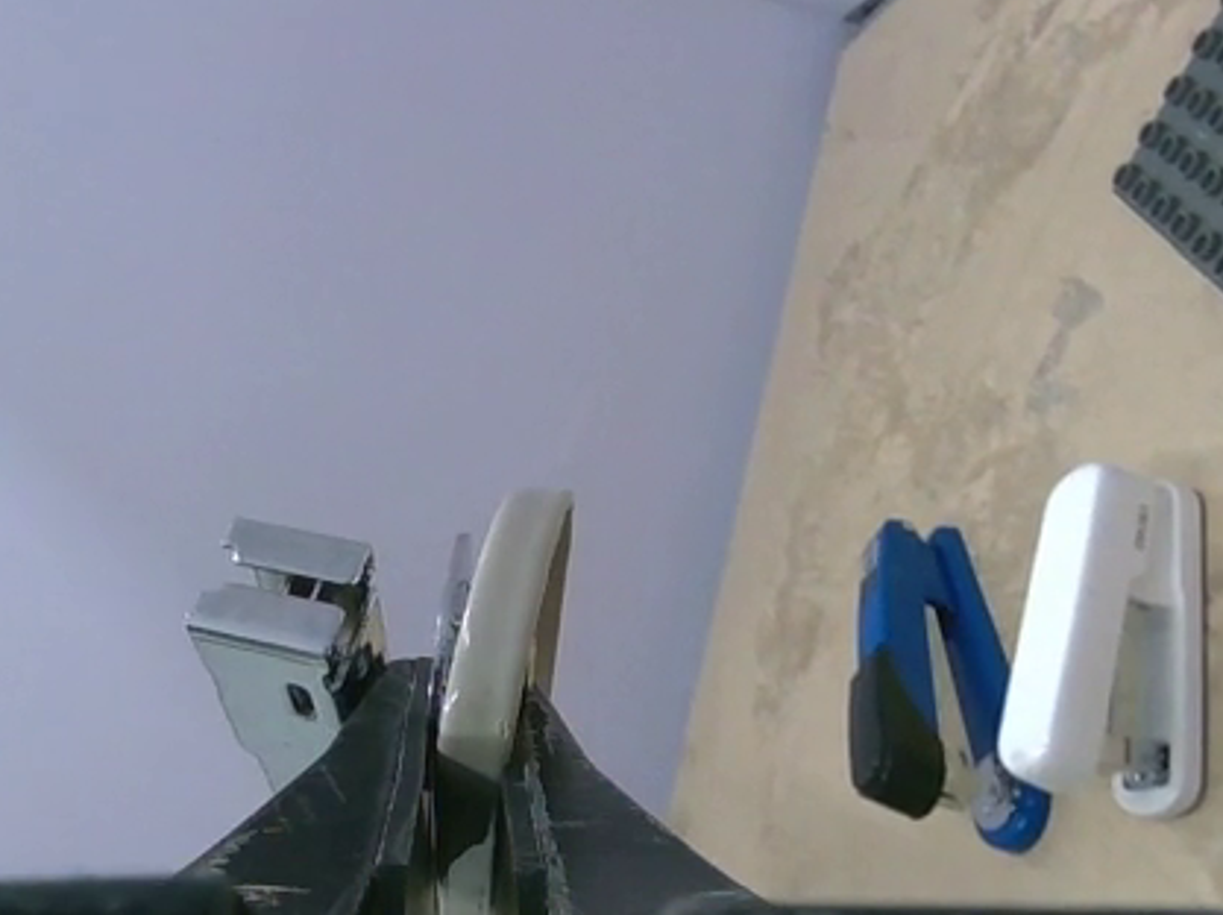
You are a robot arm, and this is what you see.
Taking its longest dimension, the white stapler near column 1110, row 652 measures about 9.4 centimeters.
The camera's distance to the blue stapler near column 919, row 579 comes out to 47.7 centimeters.
